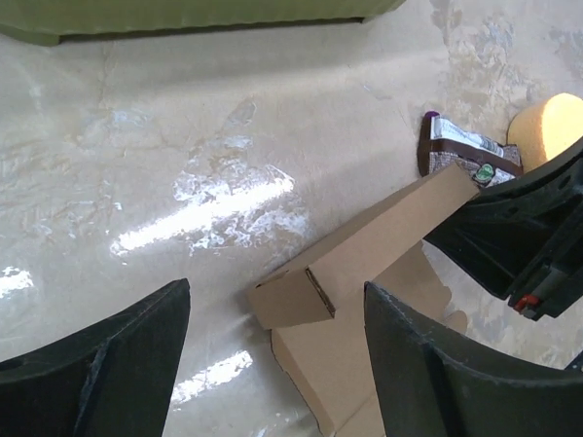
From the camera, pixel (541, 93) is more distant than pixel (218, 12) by 19 cm.
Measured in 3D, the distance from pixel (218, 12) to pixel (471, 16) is 30 cm.
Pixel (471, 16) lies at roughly 40 cm from the camera.
